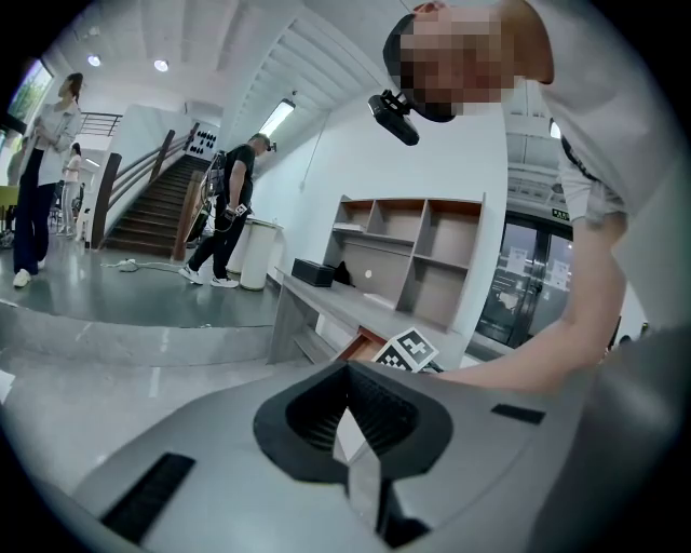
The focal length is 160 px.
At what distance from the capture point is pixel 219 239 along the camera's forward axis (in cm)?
137.0

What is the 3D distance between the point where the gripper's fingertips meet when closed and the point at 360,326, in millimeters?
441

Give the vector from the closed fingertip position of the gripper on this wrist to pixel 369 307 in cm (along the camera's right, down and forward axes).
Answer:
(9.9, 7.2, 56.9)

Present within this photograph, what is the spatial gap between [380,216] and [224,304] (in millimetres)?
1377

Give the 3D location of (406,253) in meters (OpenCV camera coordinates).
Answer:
(0.341, -0.135, 0.857)

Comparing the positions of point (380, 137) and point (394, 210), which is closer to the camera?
point (394, 210)

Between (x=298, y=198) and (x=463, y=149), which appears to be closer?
(x=463, y=149)

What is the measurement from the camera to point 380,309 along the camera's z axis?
0.69 meters

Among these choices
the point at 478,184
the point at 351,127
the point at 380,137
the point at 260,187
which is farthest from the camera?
the point at 260,187

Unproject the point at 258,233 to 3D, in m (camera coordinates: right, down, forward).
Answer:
(-0.929, -0.477, 1.608)

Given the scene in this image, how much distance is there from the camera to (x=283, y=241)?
2.03m

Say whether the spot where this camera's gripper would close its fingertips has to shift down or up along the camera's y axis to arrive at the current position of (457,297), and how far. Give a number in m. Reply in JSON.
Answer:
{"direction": "down", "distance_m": 0.039}

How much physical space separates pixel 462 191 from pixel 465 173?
11.4cm

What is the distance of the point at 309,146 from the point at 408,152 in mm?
1755

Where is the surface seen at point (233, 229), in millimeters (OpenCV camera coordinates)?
(-1110, -485, 1411)

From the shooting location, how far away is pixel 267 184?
310.8 cm

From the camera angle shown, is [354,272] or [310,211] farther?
[310,211]

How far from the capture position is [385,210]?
948mm

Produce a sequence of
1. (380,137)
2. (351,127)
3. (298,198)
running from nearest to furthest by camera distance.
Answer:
(380,137)
(351,127)
(298,198)

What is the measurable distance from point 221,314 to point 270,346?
42.7cm

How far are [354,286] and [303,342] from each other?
518 mm

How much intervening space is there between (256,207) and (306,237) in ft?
8.94

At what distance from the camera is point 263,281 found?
1839mm

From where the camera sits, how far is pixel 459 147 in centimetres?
65.8

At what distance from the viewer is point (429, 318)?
0.75m

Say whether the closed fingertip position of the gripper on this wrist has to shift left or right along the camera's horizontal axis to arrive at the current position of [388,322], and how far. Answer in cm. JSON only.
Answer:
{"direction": "right", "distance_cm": 14.1}

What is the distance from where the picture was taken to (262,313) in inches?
49.26
